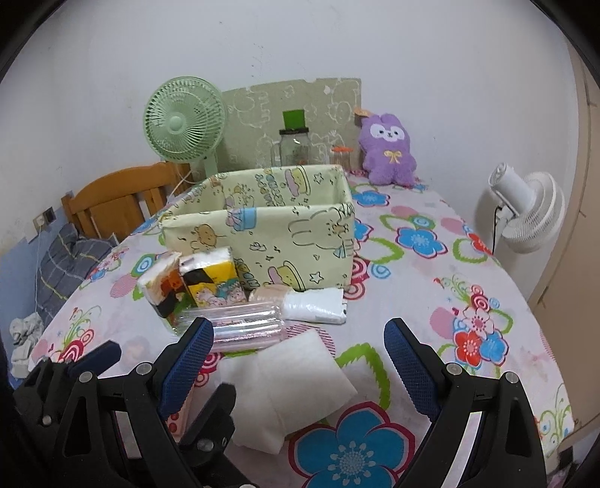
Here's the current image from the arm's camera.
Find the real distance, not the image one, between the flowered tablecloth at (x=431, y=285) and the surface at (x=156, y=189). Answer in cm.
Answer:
86.5 cm
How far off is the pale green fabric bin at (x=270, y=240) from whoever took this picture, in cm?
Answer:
20.7 cm
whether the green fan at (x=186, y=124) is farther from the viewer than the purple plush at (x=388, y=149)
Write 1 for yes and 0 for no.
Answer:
0
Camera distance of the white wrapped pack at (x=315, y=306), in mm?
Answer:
207 mm
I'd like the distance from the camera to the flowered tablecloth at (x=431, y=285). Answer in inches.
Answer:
9.1 in
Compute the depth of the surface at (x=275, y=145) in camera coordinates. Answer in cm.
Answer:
62.8 cm
